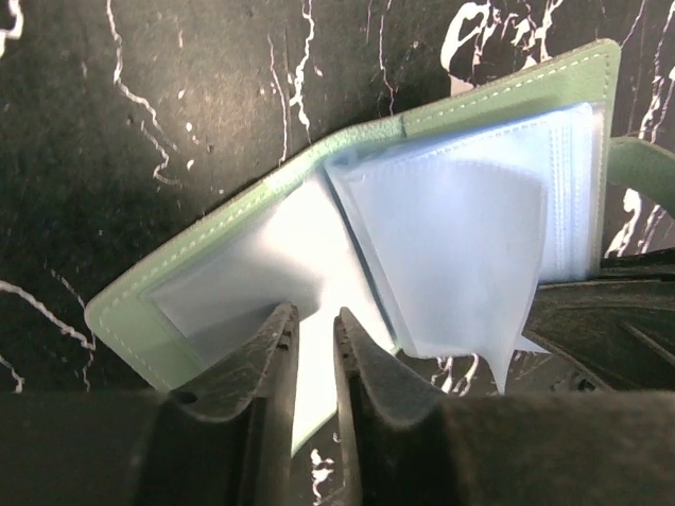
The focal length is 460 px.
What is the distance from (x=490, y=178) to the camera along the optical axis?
0.125 m

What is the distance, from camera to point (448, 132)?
0.128m

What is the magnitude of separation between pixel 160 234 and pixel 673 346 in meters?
0.151

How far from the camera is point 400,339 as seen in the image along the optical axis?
0.184 metres

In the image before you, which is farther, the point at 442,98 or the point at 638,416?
the point at 442,98

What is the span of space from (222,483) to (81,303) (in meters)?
0.081

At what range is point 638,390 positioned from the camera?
0.505 ft

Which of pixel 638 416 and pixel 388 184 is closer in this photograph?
pixel 638 416

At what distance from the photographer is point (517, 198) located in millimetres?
128

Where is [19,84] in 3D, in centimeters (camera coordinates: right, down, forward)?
(-6.2, -3.3, 8.6)

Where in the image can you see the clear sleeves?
(453, 242)

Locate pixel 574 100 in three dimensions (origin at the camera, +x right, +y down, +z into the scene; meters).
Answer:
(0.063, -0.040, 0.123)

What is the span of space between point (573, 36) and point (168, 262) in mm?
164

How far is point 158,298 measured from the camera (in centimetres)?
12.3

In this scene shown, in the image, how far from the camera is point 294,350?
0.414 ft

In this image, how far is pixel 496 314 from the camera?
0.155 meters

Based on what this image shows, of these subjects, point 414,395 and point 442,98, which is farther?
point 442,98

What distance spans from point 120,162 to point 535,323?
136 mm
